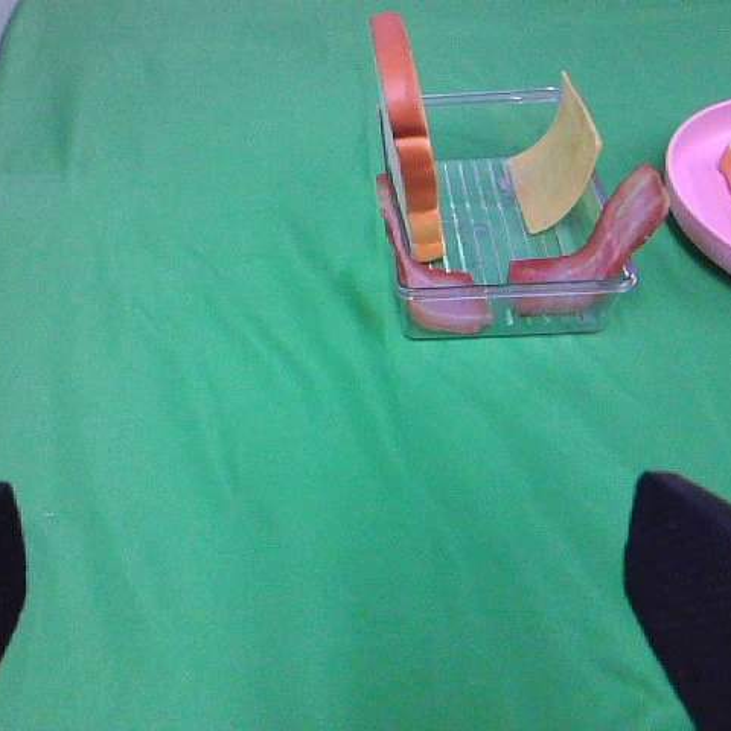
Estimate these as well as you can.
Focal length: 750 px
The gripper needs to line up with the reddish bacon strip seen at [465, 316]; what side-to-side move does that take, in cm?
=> right by 8.8 cm
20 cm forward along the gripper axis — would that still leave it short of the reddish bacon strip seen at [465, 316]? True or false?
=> true
